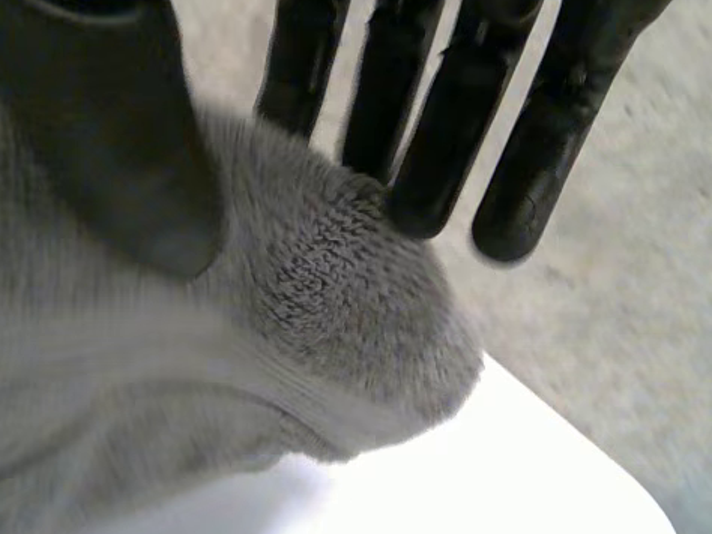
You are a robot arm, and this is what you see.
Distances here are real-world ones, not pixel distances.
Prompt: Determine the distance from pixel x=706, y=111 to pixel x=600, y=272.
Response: roughly 6.5 inches

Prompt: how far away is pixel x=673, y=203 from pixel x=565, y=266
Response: roughly 4.3 inches

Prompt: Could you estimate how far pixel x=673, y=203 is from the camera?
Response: roughly 21.6 inches

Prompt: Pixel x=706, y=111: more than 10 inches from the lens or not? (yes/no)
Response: yes

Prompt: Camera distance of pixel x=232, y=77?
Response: roughly 24.7 inches

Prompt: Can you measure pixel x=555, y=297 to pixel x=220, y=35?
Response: roughly 17.4 inches

